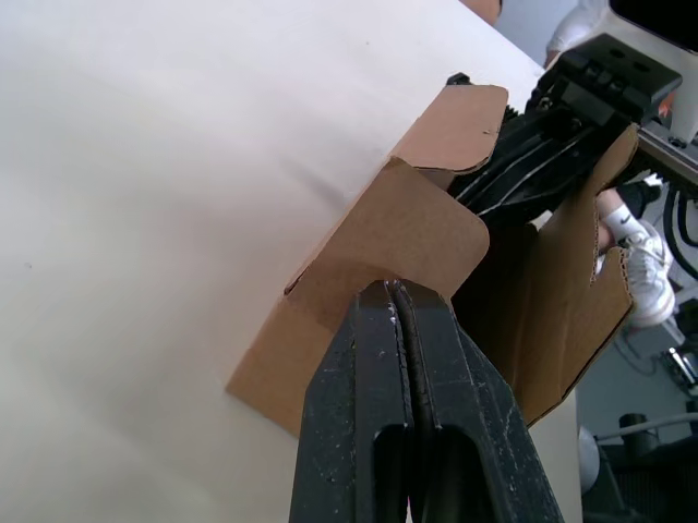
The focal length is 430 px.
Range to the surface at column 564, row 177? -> approximately 14.4cm
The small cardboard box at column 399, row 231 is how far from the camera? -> approximately 10.1cm
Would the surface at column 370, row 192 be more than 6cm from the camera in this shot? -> yes
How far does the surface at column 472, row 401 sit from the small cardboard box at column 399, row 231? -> approximately 4.9cm
